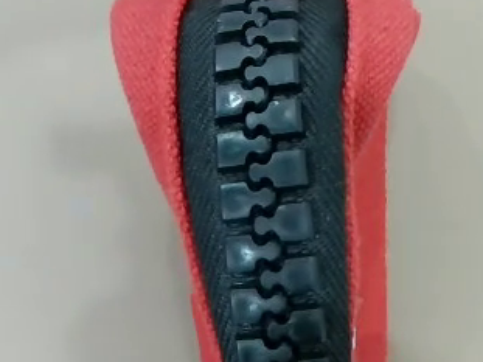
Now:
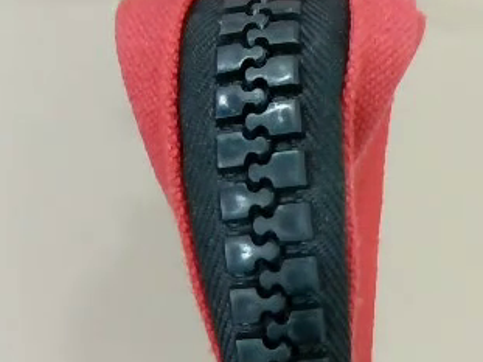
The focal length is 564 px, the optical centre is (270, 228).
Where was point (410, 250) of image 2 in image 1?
out of view
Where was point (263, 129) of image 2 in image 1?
moved
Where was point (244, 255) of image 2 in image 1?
moved
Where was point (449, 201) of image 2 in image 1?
out of view
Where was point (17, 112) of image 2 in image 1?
out of view
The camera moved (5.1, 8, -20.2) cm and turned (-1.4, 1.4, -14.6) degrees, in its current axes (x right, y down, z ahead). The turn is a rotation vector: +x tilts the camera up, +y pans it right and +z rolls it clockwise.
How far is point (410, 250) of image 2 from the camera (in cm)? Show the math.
In image 1: out of view, so can't triangulate
Depth ≈ 42.4 cm
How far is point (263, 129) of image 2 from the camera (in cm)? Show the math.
In image 1: it moved, so can't triangulate
Depth ≈ 7.5 cm
